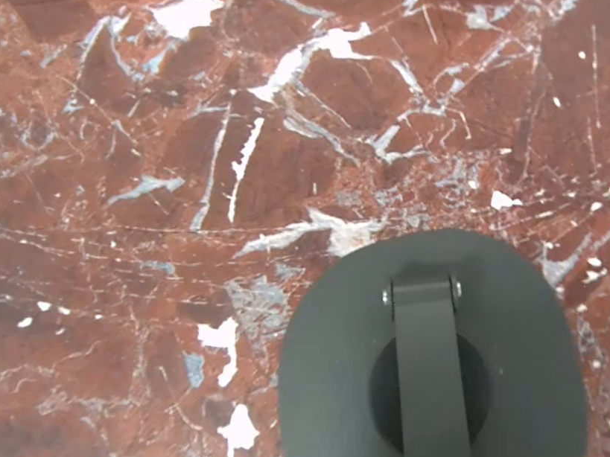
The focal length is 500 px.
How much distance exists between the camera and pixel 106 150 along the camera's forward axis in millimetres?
177

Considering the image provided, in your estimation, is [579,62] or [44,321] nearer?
[579,62]

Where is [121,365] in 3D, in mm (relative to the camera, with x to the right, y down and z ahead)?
(-47, 35, 159)

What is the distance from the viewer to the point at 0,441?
0.531 ft

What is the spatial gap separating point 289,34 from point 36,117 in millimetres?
81

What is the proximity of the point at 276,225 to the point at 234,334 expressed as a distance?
31mm

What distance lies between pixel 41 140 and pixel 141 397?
82mm

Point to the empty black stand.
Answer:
[335,383]

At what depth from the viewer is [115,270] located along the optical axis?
166 mm

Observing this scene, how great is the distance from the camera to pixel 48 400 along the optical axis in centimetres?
16.2

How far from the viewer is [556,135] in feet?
0.469

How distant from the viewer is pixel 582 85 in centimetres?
14.4

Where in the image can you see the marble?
(134, 152)

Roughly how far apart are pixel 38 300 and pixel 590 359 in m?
0.157

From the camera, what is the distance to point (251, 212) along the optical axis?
16.1cm

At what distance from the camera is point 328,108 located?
16.3cm

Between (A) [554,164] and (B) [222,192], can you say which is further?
(B) [222,192]

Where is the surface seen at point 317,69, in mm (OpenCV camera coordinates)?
(6, -48, 167)
